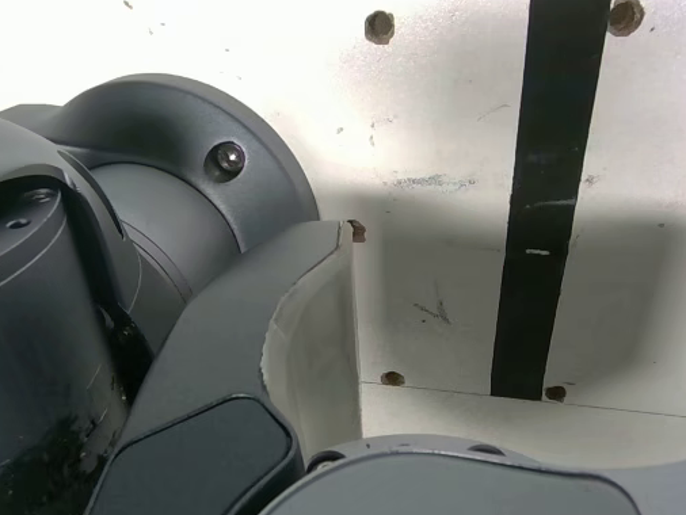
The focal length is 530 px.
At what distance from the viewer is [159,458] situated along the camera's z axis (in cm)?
6.8

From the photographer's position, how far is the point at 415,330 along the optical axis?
0.20 meters

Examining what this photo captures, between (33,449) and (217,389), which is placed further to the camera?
(33,449)

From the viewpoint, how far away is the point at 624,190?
0.16 m

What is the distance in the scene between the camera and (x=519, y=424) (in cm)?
21.9

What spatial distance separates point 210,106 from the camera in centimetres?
16.2

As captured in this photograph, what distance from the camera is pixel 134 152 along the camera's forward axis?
161 millimetres

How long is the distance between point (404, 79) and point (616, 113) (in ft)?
0.20

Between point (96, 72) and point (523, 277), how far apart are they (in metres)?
0.16

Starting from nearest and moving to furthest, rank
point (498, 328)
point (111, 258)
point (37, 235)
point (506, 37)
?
point (37, 235) < point (111, 258) < point (506, 37) < point (498, 328)

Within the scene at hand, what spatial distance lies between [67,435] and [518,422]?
0.17 meters

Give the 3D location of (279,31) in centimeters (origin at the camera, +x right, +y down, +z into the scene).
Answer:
(-1.8, -6.6, 15.7)

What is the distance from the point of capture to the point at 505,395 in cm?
21.2

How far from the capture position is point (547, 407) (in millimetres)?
211

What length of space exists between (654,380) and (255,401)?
6.97 inches

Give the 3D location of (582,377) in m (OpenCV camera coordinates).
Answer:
(0.092, 0.046, 0.199)

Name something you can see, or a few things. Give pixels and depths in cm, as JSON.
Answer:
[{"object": "strip", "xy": [542, 194], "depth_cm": 16.6}]

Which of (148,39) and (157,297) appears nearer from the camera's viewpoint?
(157,297)
